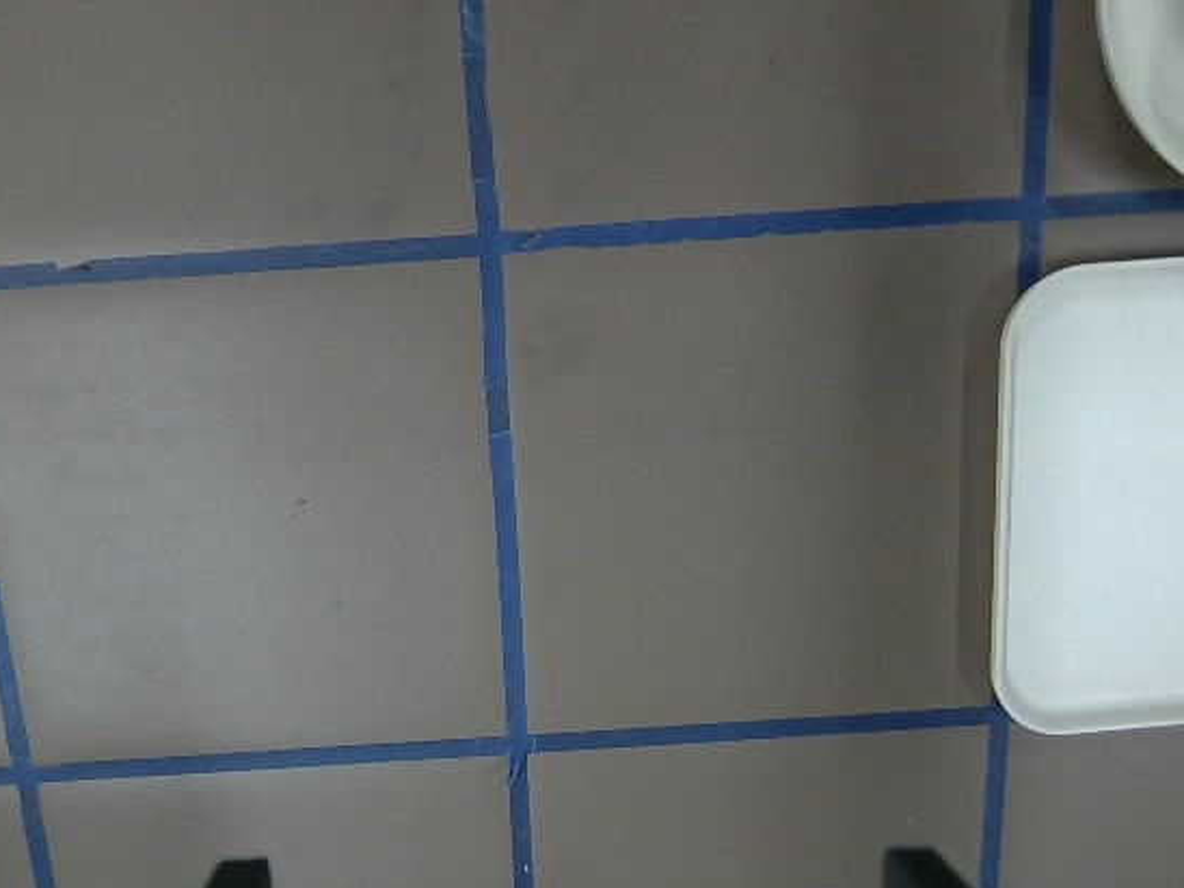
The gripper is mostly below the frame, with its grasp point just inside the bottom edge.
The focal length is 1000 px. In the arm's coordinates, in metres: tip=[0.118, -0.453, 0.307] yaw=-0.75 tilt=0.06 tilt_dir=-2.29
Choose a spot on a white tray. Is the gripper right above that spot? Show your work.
White tray: pixel (1090, 469)
Going straight down, the gripper lands at: (522, 521)
Offset right in the image ~ 0.265 m
Offset up in the image ~ 0.017 m
Image right, in the arm's axes = (cos(yaw), sin(yaw)) = (cos(-0.75), sin(-0.75)) = (0.732, -0.682)
Image up, in the arm's axes = (-sin(yaw), cos(yaw)) = (0.682, 0.732)
Move = offset right * image right + offset up * image up = 0.265 * (0.732, -0.682) + 0.017 * (0.682, 0.732) = (0.206, -0.168) m
New position = tip + move = (0.118, -0.453) + (0.206, -0.168) = (0.324, -0.621) m
Distance to move = sqrt(0.206**2 + (-0.168)**2) = 0.266 m
Lined up (within 0.02 m)? 0.266 >= 0.02, so no
